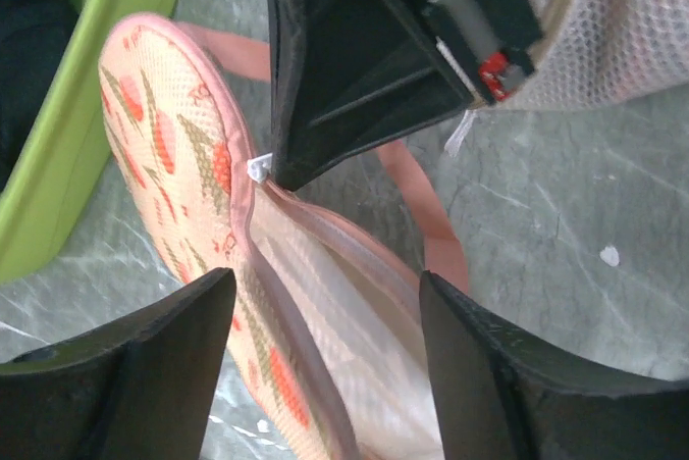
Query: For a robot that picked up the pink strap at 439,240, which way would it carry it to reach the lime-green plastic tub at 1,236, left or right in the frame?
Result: left
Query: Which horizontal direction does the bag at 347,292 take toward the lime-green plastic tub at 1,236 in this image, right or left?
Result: left
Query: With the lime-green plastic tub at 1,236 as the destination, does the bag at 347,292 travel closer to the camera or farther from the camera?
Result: farther
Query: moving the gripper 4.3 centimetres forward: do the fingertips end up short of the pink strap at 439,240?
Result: yep
